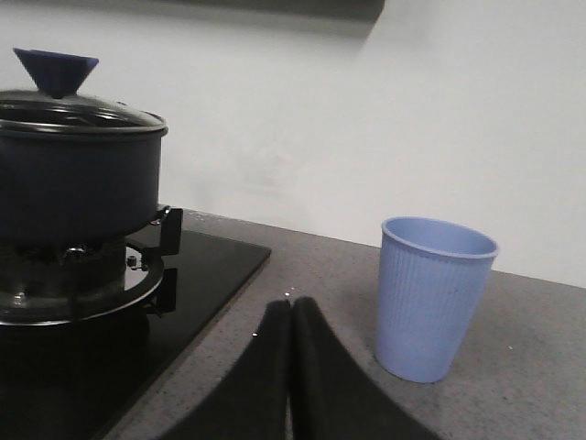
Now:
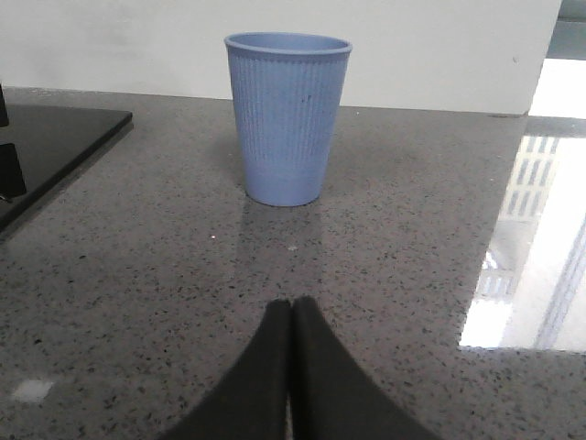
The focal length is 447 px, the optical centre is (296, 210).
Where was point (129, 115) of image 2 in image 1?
[269, 252]
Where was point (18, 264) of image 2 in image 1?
[185, 401]
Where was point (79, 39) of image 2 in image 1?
[236, 178]
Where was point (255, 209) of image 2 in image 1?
[385, 379]
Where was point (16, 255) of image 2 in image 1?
[183, 391]
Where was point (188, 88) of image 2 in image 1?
[317, 227]
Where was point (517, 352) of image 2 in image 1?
out of view
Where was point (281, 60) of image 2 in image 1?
[434, 259]
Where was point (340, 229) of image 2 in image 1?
[470, 421]
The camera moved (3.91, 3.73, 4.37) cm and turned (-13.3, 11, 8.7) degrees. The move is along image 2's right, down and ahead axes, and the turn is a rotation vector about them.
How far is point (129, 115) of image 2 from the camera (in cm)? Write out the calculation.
In image 1: (269, 252)
Lens distortion: small
Corrected for the turn = (269, 252) rotated by (13.3, -11, -8.7) degrees = (179, 158)
Shift in x = 179 - 129 = 50 px
Pixels from centre = 179 - 296 = -117 px
Depth = (focal length * move right - pixels from centre * move ahead) / shift = (447 * 3.91 - (-117) * 4.37) / 50 = (1747.77 - (-511.29)) / 50 = 2259.06 / 50 = 45.2 cm
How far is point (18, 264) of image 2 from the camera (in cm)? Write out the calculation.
In image 1: (185, 401)
Lens distortion: small
Corrected for the turn = (185, 401) rotated by (13.3, -11, -8.7) degrees = (123, 316)
Shift in x = 123 - 18 = 105 px
Pixels from centre = 123 - 296 = -173 px
Depth = (focal length * move right - pixels from centre * move ahead) / shift = (447 * 3.91 - (-173) * 4.37) / 105 = (1747.77 - (-756.01)) / 105 = 2503.78 / 105 = 23.8 cm
